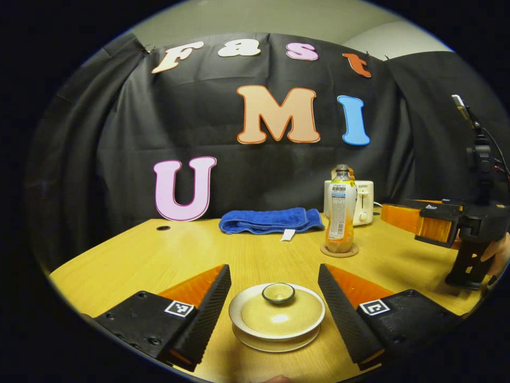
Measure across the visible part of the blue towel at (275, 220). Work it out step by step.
Physical size ≈ 32.8 cm
Edges: (219, 223), (320, 219)
Size in pixels = √((320 - 219)² + (223 - 219)²) = 101 px
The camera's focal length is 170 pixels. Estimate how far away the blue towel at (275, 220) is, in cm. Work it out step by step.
Distance from the camera = focal length × physical size / size in pixels = 170 × 32.8 / 101 = 55.2 cm
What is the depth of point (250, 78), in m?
0.603
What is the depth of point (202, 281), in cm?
10.8
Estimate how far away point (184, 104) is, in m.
0.586
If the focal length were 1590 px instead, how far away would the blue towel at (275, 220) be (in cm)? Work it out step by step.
Distance from the camera = focal length × physical size / size in pixels = 1590 × 32.8 / 101 = 516.4 cm
